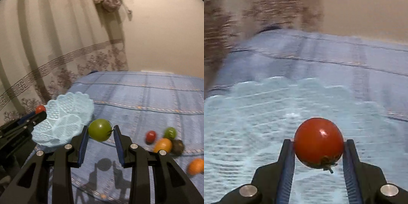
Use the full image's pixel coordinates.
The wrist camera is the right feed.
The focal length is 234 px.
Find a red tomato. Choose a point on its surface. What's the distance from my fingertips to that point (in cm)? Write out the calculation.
Where the fingertips would meet: at (316, 150), depth ≈ 13.1 cm
Red tomato: at (318, 142), depth ≈ 11.3 cm
Forward = object depth - fingertip depth = 11.3 - 13.1 = -1.8 cm
Right of the fingertips ≈ 0.1 cm
Down from the fingertips ≈ -0.9 cm
Total distance = sqrt(forward^2 + right^2 + down^2) = sqrt((-1.8)^2 + 0.1^2 + (-0.9)^2) = 2.0 cm
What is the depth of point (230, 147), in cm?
23.9
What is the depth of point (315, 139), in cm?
11.4
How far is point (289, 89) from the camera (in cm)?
28.2
